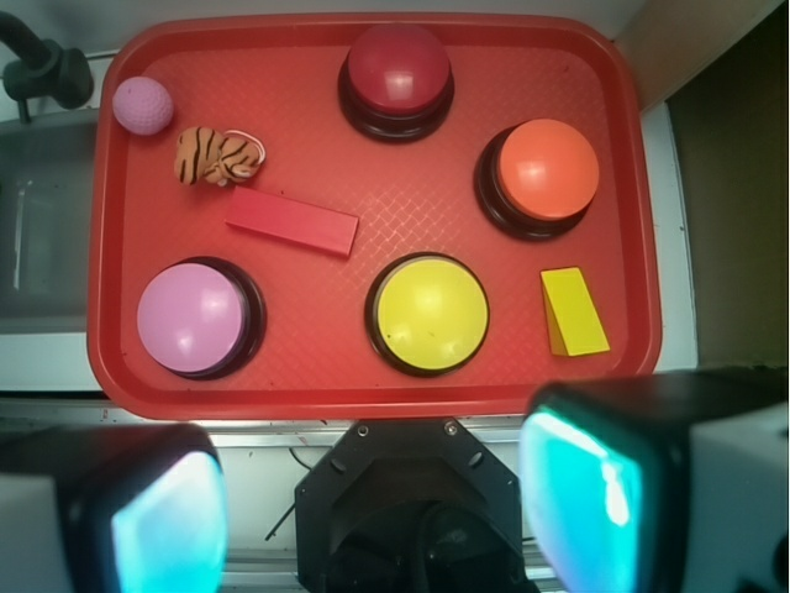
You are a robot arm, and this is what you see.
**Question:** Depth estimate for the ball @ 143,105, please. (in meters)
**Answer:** 0.266 m

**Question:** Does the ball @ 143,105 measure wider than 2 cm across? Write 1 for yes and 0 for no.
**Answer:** 1

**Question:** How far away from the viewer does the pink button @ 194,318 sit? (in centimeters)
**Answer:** 25.7 cm

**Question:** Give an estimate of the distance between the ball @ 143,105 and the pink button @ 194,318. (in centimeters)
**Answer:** 15.0 cm

